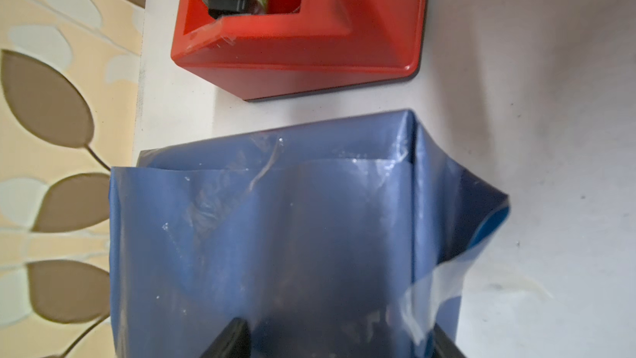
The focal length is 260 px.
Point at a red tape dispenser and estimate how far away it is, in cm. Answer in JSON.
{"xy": [304, 35], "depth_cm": 12.8}
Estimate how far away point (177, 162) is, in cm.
13.4
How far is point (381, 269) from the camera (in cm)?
7.3
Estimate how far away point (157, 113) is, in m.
0.330
